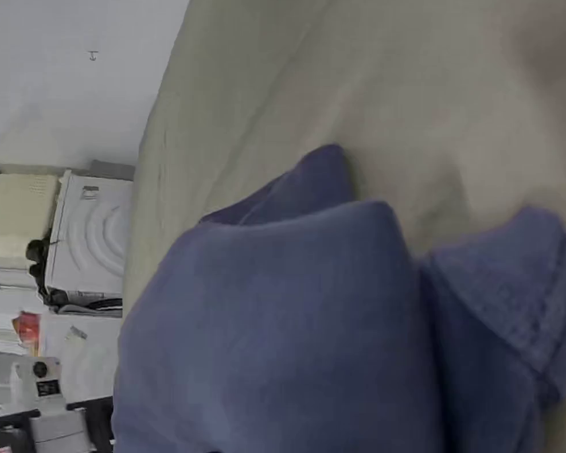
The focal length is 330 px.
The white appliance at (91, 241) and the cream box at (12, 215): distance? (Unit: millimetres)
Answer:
450 millimetres.
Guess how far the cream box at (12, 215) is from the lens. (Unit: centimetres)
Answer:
115 centimetres.
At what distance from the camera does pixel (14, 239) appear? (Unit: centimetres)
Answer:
111 centimetres.
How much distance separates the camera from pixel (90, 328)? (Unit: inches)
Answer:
41 inches.
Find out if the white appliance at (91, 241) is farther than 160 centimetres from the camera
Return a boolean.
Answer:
False
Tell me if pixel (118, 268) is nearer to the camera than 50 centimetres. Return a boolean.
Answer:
False
